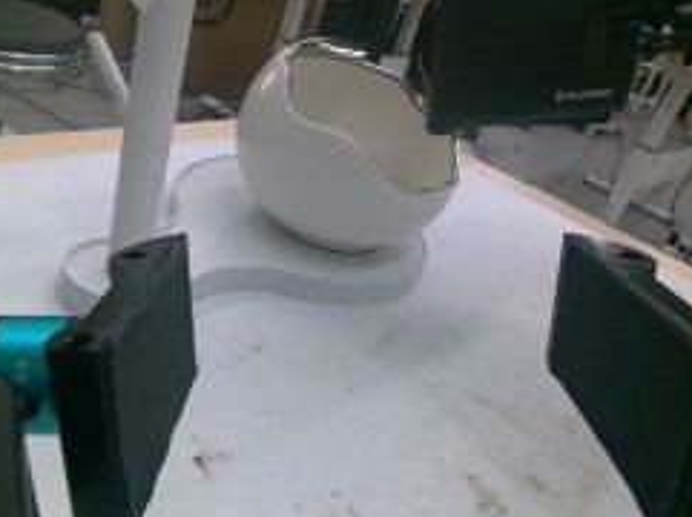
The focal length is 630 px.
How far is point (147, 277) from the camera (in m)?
0.09
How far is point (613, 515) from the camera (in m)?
0.27
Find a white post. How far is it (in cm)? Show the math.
Location: (142, 119)
Edges: (134, 87), (179, 93)
Apparent size = sqrt((179 - 134)^2 + (93 - 87)^2) = 45 px
Physical size ≈ 1.8 cm
Depth = focal length * physical size / apparent size = 630 * 1.8 / 45 = 25.2 cm
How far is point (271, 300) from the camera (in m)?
0.33
